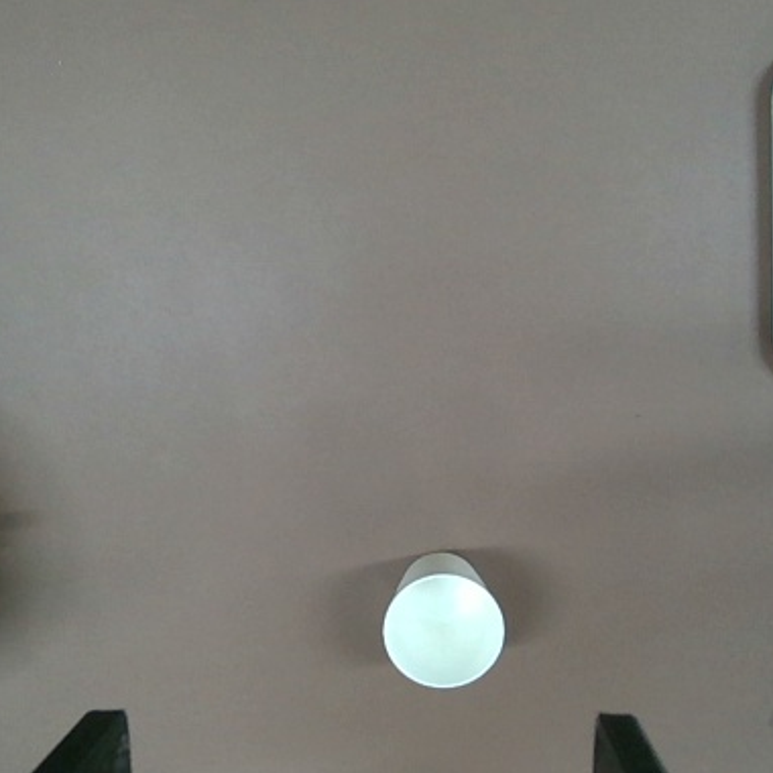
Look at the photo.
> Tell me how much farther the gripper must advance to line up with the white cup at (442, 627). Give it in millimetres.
About 330mm
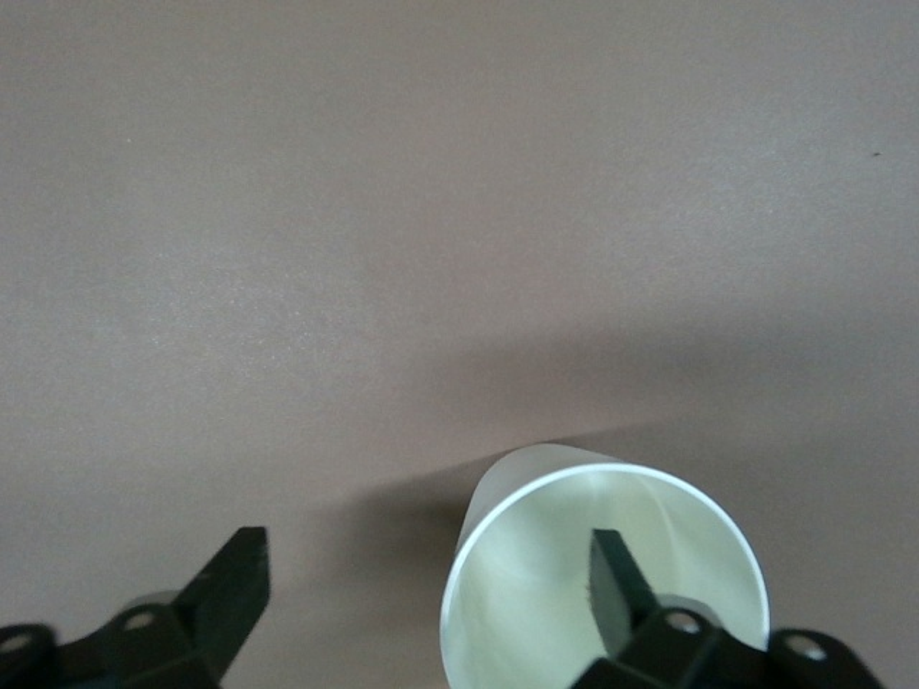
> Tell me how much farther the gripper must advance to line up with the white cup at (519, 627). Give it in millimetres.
About 23mm
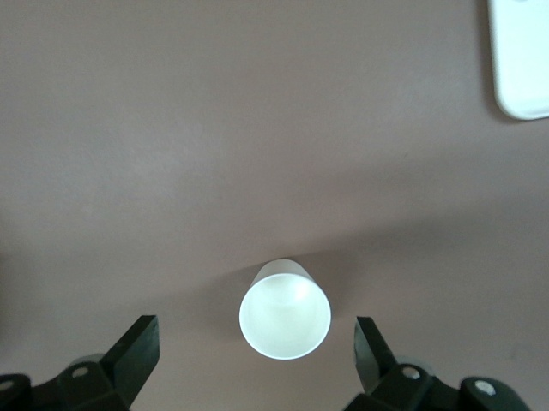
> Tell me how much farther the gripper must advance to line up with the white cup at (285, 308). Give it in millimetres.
About 193mm
